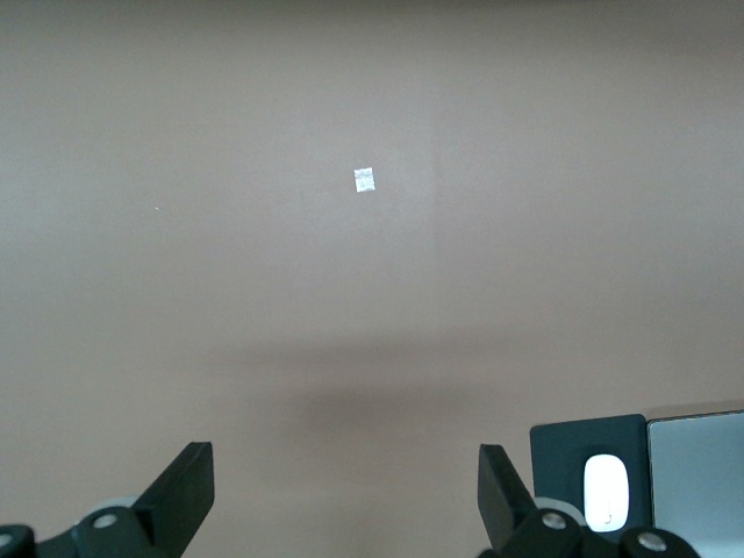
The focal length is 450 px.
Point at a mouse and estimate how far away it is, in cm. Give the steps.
Position in the image: (605, 508)
Opposite edges: (584, 492), (628, 492)
Span in pixels = 628 - 584 = 44 px
Real span ~ 6.1 cm
Distance from the camera = focal length * real span / span in pixels = 450 * 6.1 / 44 = 62.4 cm
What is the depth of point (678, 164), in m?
0.589
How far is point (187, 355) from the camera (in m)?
0.616
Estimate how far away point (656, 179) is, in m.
0.591
